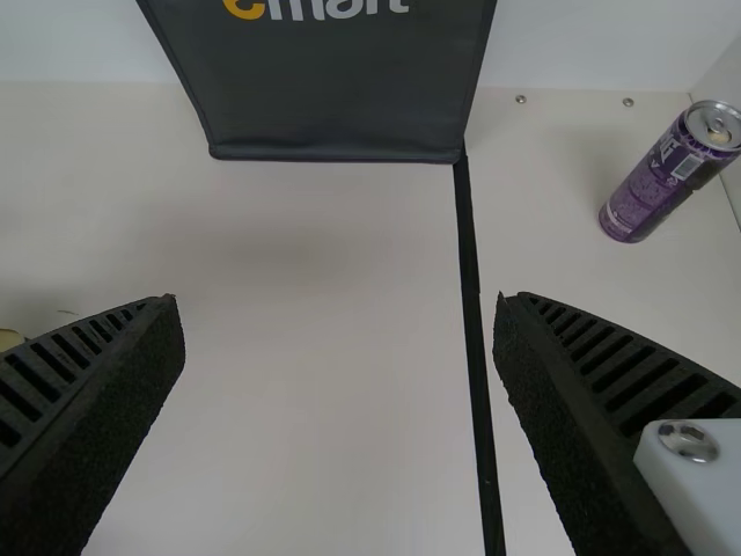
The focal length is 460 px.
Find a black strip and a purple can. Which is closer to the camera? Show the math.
Black strip: pixel (464, 207), depth ~ 51.1 cm
Purple can: pixel (701, 144), depth ~ 36.8 cm
Comparison: 36.8 < 51.1
Answer: purple can
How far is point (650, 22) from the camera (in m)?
0.50
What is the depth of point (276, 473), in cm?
39.5
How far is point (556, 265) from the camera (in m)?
0.48
